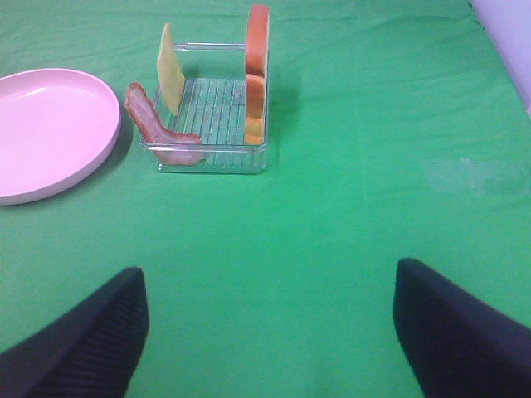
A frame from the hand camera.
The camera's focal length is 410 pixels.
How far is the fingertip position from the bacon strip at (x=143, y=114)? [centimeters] 35.7 centimeters
